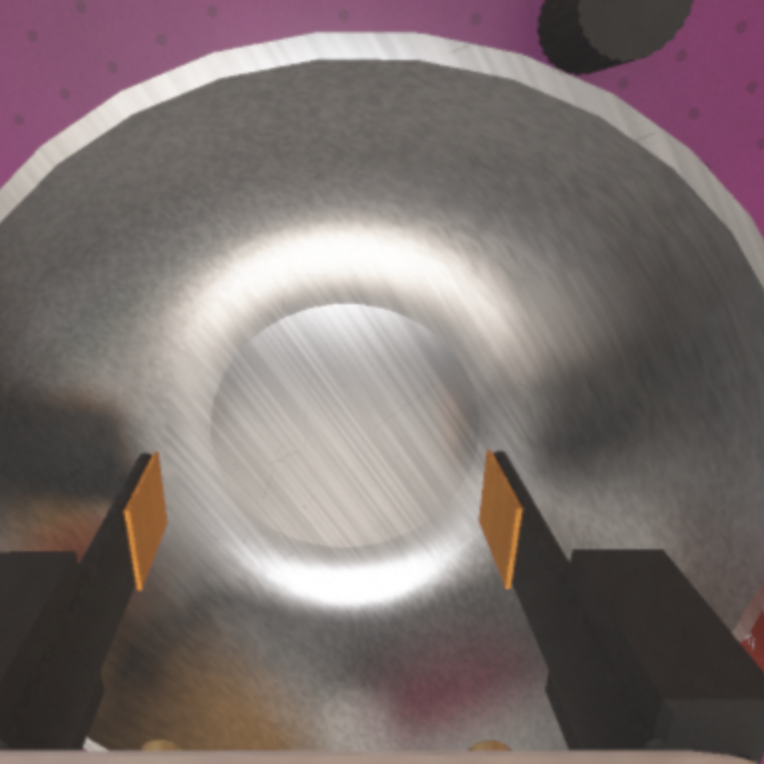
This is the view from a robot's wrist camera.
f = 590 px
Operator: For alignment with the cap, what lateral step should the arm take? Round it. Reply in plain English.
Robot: The side offset from the fingertips to the cap works out to 5 cm to the right.
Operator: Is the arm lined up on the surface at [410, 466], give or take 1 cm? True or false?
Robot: False
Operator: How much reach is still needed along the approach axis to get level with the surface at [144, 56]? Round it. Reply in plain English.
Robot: To be level with the surface at [144, 56], the gripper must still advance 2 cm.
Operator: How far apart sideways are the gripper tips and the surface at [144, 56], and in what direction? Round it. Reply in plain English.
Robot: The side offset from the fingertips to the surface at [144, 56] works out to 4 cm to the left.
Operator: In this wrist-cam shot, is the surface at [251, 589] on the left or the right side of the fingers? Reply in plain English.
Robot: Compared with the jaws, the surface at [251, 589] is off to the left.
